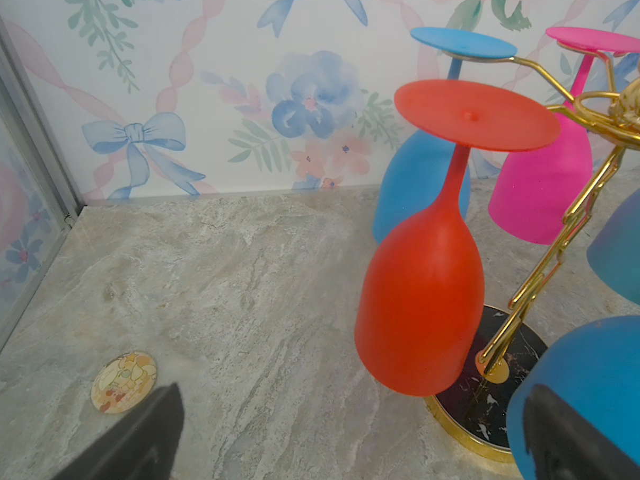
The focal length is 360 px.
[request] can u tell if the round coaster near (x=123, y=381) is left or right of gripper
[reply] left
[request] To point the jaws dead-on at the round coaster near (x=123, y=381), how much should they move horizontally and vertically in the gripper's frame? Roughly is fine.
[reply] 23 cm left, then 22 cm down
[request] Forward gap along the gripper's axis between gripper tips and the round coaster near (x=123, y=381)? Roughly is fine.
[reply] 19 cm
